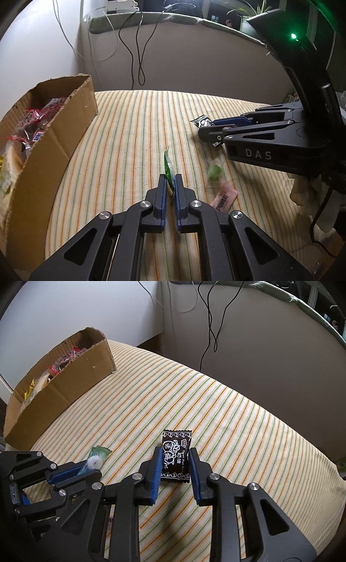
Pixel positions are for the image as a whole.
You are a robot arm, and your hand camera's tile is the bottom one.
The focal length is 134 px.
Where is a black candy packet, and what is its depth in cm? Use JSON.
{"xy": [176, 441], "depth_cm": 12.2}
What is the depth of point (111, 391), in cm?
17.8
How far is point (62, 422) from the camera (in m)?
0.154
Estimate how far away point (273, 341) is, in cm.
26.8
